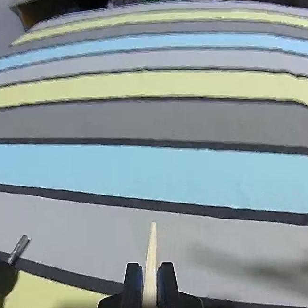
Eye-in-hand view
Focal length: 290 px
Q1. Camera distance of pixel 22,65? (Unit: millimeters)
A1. About 364 millimeters.

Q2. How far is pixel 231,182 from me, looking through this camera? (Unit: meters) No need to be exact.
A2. Roughly 0.16 meters.

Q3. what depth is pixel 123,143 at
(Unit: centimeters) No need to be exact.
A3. It's roughly 20 centimeters from the lens.

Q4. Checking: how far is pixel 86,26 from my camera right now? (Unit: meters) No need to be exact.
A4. I'd say 0.43 meters.

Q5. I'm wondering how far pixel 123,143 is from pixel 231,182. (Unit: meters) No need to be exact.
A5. That's roughly 0.08 meters.

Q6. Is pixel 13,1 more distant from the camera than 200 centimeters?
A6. Nope.

